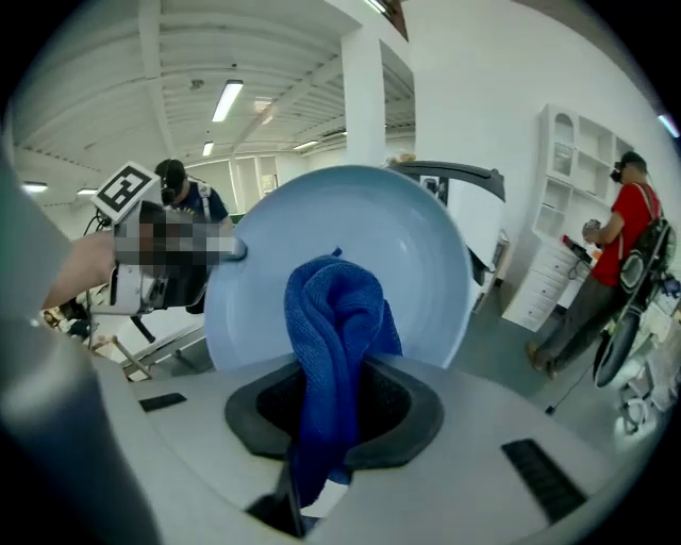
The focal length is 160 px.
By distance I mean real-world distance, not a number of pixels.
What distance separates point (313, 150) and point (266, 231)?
5826 mm

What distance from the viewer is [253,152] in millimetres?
4212

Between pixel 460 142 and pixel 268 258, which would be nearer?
pixel 268 258

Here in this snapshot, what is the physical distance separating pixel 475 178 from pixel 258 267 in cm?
74.8

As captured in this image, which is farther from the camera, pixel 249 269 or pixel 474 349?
pixel 474 349

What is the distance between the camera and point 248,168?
4.48 m

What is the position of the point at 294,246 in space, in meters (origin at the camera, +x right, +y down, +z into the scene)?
(-0.055, -0.029, 0.198)

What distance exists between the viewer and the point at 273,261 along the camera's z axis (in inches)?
7.71

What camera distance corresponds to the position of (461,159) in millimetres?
1211

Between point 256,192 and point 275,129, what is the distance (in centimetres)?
231.8

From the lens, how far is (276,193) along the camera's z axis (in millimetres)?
188

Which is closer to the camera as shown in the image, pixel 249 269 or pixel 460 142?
pixel 249 269

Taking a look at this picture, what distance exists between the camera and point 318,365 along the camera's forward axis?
0.07m

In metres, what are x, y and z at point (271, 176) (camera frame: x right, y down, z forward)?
(-2.222, -3.164, 4.781)

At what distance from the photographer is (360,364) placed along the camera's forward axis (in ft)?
0.28

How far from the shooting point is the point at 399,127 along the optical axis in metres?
3.10

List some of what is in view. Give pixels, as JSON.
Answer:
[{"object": "cloth", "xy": [334, 342]}, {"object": "plate", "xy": [415, 257]}]

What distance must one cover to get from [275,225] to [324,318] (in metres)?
0.16
